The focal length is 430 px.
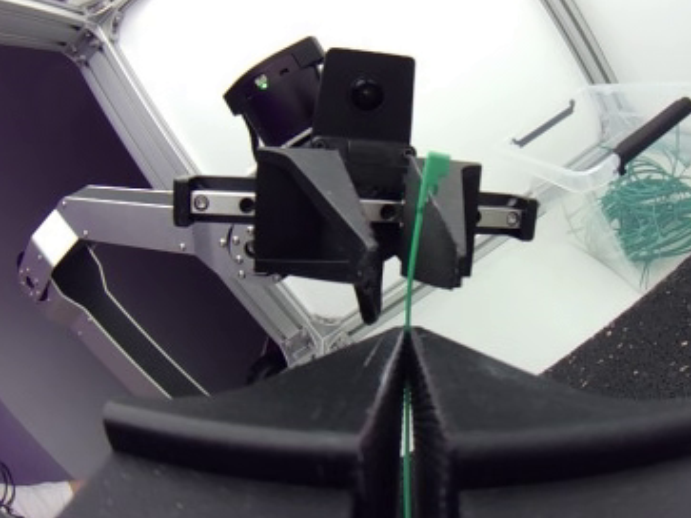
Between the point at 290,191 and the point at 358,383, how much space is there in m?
0.113

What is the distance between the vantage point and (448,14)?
63.0 cm

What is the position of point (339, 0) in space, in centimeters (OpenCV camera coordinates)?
(-2.3, -42.5, 63.0)

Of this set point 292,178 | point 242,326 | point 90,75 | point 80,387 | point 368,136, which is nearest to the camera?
point 292,178

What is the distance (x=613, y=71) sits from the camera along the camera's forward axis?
2.017 ft

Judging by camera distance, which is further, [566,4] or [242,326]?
[242,326]

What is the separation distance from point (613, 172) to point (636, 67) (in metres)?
0.418

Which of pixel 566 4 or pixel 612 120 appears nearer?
pixel 612 120

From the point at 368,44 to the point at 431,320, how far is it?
0.464 meters

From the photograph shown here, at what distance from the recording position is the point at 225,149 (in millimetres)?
719

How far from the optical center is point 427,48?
2.141 ft

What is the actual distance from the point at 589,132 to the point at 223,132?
665 mm

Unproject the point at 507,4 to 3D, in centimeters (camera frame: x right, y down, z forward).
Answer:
(26.9, -44.1, 61.7)

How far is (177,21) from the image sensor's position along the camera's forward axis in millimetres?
643

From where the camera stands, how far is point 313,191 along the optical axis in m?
0.144

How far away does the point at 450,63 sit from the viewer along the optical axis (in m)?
0.659

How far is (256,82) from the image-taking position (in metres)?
0.251

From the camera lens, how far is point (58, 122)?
46.84 inches

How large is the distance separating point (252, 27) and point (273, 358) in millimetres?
661

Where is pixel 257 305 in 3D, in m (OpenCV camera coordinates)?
(-0.159, 0.085, 0.768)

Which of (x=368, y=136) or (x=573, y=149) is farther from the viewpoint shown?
(x=573, y=149)

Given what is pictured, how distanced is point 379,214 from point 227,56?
0.620m

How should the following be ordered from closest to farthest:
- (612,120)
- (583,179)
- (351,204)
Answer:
1. (351,204)
2. (583,179)
3. (612,120)
